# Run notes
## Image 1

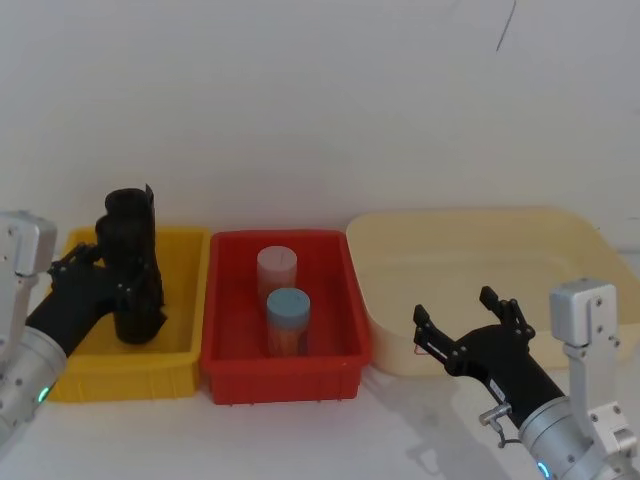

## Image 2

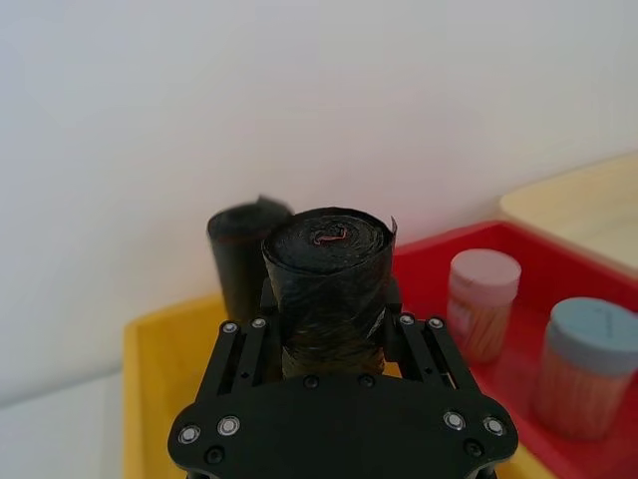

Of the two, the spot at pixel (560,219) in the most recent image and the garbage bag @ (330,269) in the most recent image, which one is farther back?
The spot at pixel (560,219) in the most recent image
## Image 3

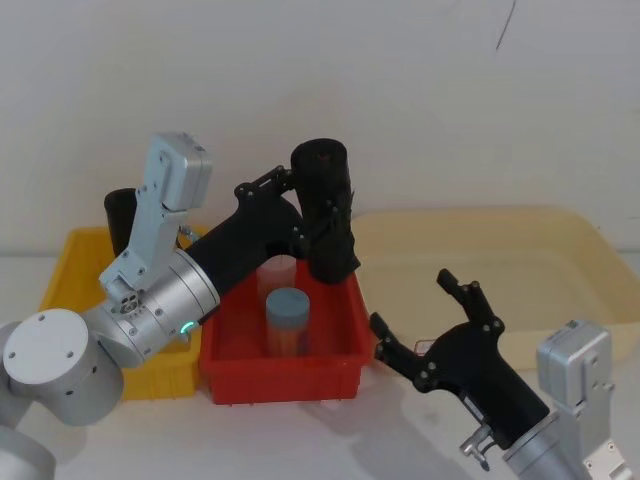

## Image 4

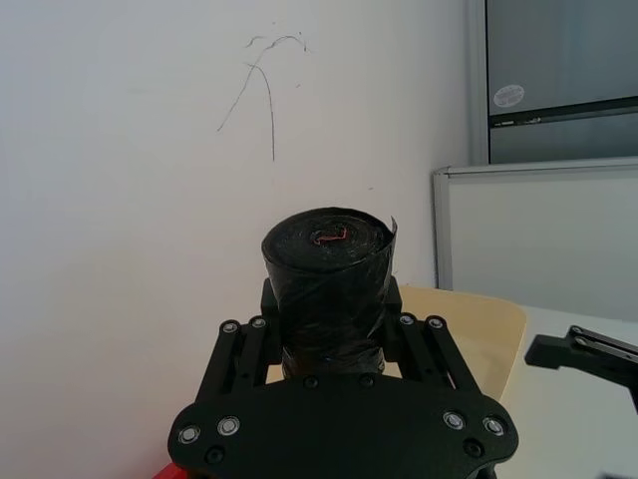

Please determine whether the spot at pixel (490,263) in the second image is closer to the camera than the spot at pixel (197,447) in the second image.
No
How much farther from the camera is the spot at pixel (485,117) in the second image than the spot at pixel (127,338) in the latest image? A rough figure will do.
6 cm
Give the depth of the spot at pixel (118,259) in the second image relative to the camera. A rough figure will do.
30 cm
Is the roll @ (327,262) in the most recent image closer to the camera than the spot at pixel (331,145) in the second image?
Yes
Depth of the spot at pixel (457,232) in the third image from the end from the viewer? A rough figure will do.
39 cm
